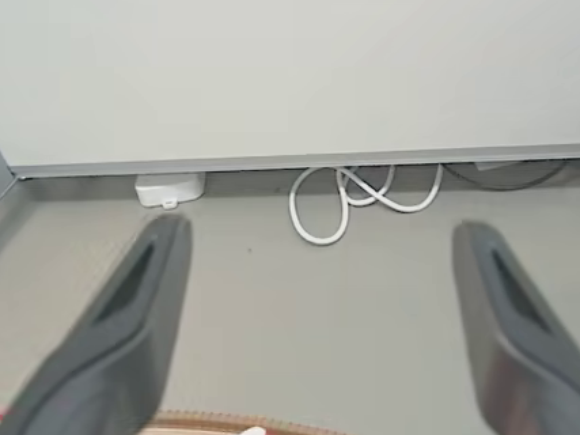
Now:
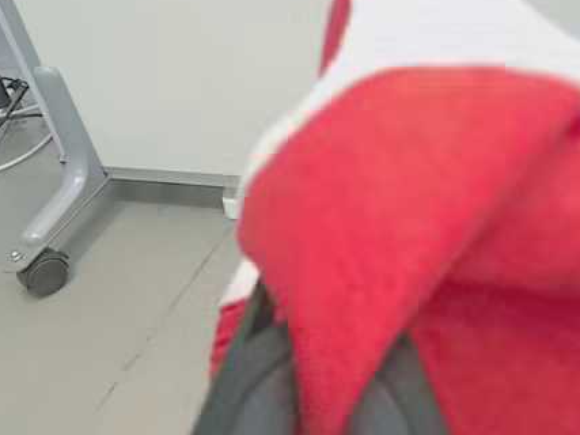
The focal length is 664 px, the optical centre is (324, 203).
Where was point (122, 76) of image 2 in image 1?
[18, 70]
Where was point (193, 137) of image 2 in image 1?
[98, 126]
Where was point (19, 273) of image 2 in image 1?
out of view
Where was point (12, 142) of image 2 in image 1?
out of view
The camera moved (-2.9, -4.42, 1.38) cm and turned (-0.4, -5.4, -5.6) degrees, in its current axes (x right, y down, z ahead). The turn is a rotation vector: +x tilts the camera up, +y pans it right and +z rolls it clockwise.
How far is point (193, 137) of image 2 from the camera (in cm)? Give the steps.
In image 1: (98, 126)
Lens distortion: small
Corrected for the turn = (98, 126) rotated by (0.4, 5.4, 5.6) degrees = (174, 105)
Parallax in y = 105 − 137 = -32 px
Pixels from centre = 105 − 203 = -98 px
Depth = (focal length × move down − pixels from centre × move ahead) ÷ parallax = (664 × (-4.42) − (-98) × 1.38) ÷ (-32) = (-2934.88 − (-135.24)) ÷ (-32) = -2799.64 ÷ (-32) = 87.5 cm
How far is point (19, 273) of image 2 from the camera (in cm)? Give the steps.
In image 1: out of view, so can't triangulate
Depth ≈ 84.5 cm
